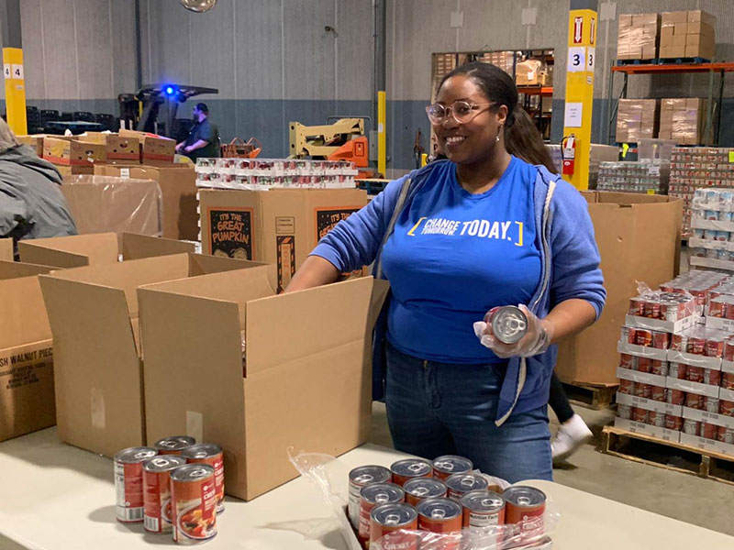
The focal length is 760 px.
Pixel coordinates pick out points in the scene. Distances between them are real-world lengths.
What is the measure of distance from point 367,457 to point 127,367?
0.56 meters

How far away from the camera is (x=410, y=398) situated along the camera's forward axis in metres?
1.90

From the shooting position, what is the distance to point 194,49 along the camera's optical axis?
16.0m

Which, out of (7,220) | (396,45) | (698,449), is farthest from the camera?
(396,45)

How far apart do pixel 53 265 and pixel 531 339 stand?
52.8 inches

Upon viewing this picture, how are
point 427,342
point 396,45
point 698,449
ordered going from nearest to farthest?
point 427,342
point 698,449
point 396,45

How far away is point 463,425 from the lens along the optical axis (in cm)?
184

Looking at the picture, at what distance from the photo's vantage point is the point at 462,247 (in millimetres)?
1758

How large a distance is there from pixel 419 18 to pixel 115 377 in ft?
41.2

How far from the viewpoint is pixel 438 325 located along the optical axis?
181 cm

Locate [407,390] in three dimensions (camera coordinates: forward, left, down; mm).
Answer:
(1896, -102, 290)

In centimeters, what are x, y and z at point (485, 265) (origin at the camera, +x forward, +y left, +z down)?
(173, -27, -2)

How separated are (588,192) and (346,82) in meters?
9.78

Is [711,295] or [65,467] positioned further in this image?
[711,295]

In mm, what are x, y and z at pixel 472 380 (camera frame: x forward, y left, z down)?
(1809, -252, 252)

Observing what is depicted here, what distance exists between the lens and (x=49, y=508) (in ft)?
4.83

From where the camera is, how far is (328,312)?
1.59 m

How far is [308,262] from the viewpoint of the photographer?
204 cm

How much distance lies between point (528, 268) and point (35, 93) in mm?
16482

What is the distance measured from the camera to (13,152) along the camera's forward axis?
294 centimetres

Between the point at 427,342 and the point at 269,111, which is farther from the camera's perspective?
the point at 269,111

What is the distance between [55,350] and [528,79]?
11.8 metres

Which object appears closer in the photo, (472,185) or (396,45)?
(472,185)
